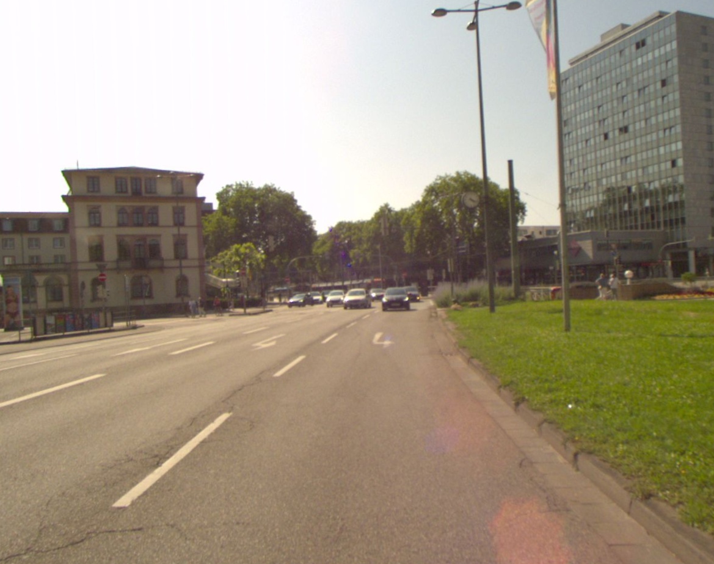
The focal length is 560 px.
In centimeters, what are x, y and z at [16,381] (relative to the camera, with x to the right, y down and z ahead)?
(-712, 209, 1172)

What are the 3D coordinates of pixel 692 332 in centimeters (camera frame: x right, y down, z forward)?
(728, 112, 1193)

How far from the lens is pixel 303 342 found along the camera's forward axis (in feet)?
55.4

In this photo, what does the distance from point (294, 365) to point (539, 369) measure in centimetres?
535

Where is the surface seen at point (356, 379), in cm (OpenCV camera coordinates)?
(0, 176, 1000)

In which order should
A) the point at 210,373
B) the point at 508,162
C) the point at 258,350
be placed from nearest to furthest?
the point at 210,373 → the point at 258,350 → the point at 508,162

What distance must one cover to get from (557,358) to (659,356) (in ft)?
5.36

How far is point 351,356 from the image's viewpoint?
532 inches

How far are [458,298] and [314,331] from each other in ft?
50.8

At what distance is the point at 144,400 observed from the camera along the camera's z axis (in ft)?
28.5

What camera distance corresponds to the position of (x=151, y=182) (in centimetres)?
6313

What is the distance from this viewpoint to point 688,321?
44.8 ft

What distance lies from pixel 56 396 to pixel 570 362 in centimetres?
868

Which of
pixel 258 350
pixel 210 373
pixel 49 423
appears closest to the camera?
pixel 49 423

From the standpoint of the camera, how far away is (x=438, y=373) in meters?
10.5

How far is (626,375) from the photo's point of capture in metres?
8.01

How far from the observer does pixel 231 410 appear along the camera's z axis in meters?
7.72

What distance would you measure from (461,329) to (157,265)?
170 feet

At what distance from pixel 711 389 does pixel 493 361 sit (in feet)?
12.3

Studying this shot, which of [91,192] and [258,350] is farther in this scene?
[91,192]

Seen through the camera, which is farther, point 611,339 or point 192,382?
point 611,339

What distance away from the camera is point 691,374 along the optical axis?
25.7 ft

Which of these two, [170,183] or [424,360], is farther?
[170,183]
